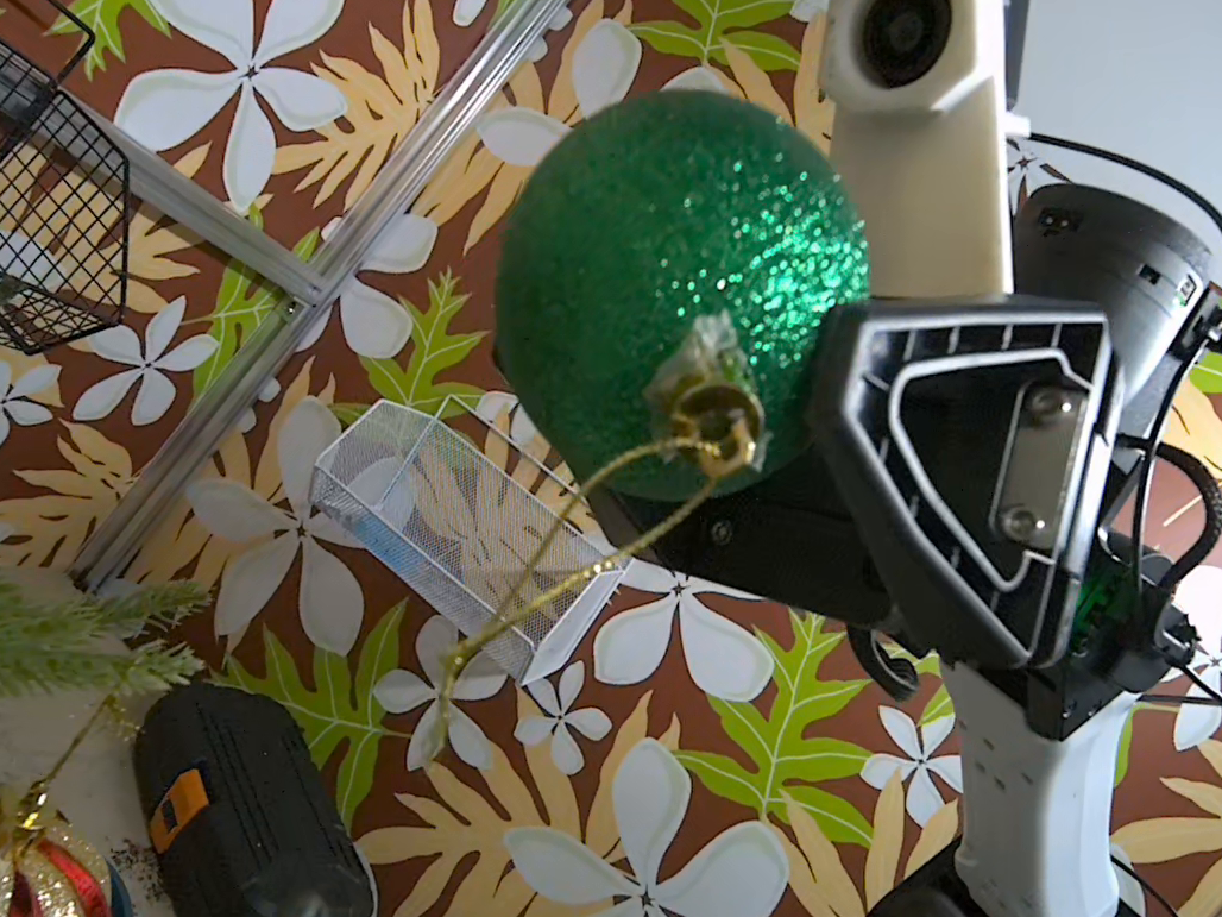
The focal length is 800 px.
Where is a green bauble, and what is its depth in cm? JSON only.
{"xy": [686, 213], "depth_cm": 10.2}
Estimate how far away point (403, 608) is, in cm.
84.4
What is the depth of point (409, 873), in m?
0.816
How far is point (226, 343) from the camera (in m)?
0.848
